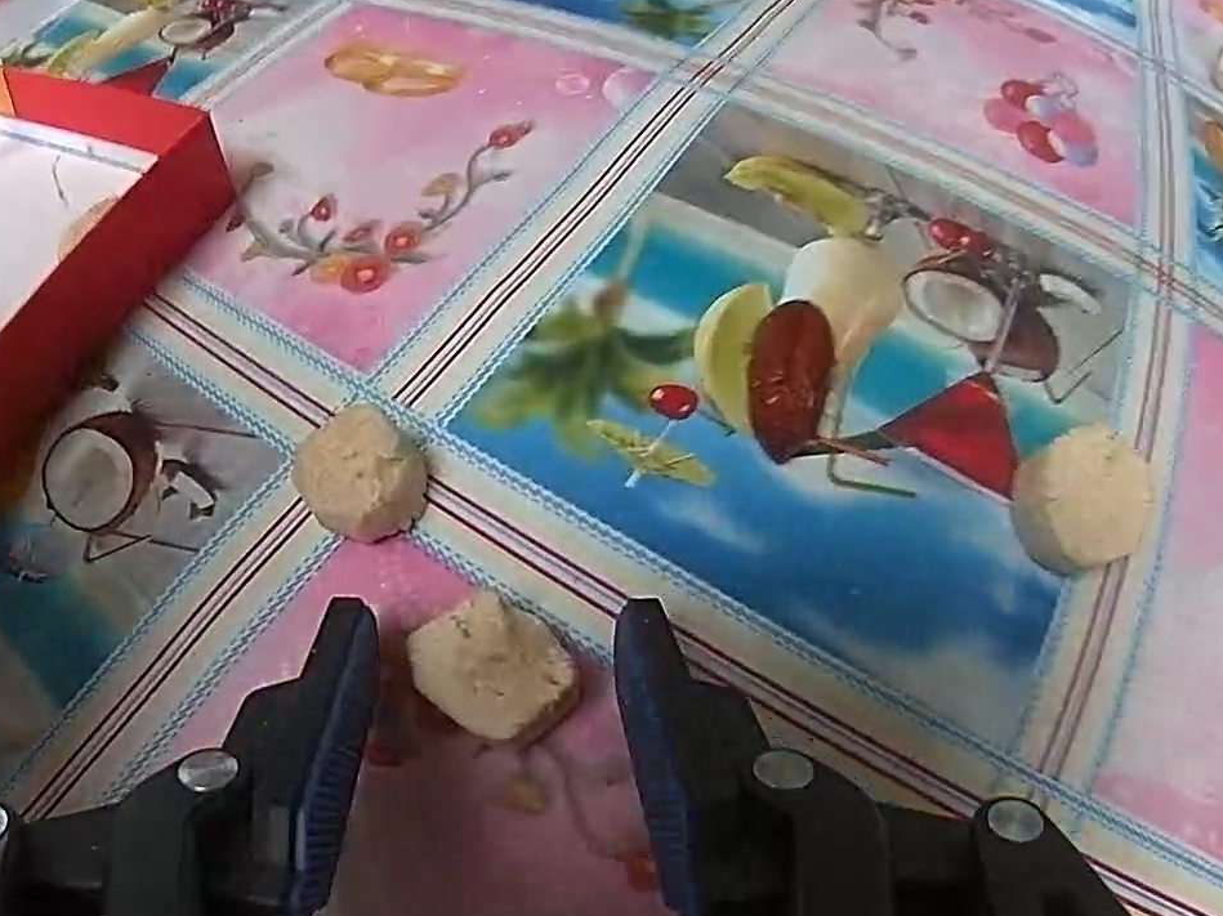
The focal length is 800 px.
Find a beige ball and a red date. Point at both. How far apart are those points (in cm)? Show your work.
Beige ball: at (361, 491), depth ≈ 13.8 cm
Red date: at (788, 362), depth ≈ 14.4 cm
Offset across the image ≈ 8.2 cm
Depth offset = 14.4 − 13.8 = 0.6 cm
Distance = √(offset across the image² + depth offset²) = √(8.2² + 0.6²) = 8.2 cm
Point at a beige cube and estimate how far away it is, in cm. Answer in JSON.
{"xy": [496, 684], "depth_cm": 11.5}
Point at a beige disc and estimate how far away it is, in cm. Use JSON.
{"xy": [1084, 497], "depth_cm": 11.5}
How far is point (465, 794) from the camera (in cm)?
11.8
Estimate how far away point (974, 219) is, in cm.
17.2
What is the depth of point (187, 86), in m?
0.253
